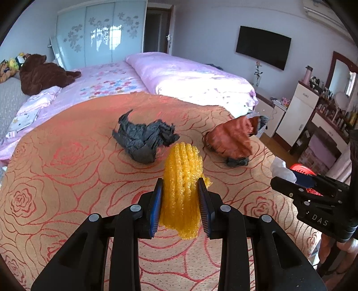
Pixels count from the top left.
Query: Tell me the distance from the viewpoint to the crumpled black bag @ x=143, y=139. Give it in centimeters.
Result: The crumpled black bag @ x=143, y=139 sits about 16.9 cm away.
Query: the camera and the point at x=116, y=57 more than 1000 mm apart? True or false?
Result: true
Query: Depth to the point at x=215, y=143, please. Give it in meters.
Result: The camera is 0.205 m from the point at x=215, y=143.
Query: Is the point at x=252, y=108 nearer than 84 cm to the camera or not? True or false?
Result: false
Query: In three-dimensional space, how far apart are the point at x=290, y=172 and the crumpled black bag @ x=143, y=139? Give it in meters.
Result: It comes to 0.204 m.
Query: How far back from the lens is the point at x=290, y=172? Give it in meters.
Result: I'd say 0.144 m.
